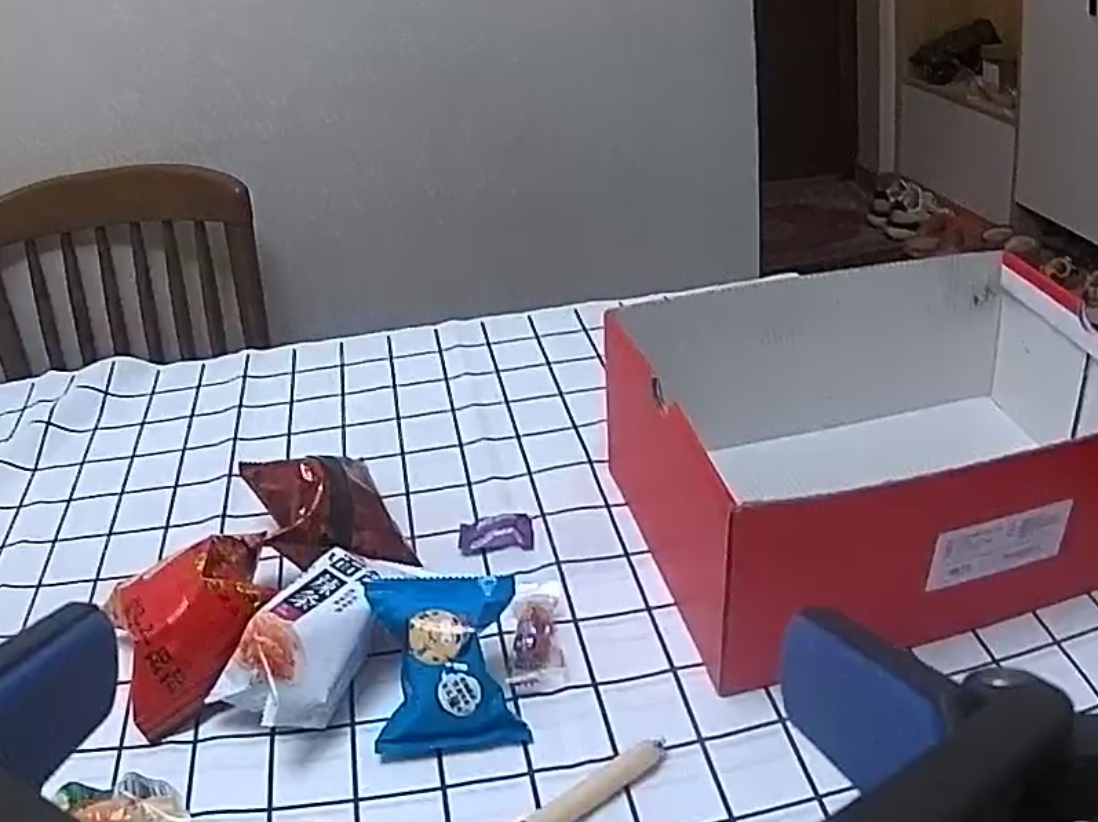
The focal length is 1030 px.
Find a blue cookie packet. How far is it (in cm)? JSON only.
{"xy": [456, 708], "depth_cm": 41.4}
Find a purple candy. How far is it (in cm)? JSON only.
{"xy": [493, 533], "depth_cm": 54.9}
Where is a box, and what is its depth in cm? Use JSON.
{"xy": [1007, 466], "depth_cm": 38.2}
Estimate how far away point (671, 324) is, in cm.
55.7
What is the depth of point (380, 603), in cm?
44.3
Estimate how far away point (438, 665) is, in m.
0.418
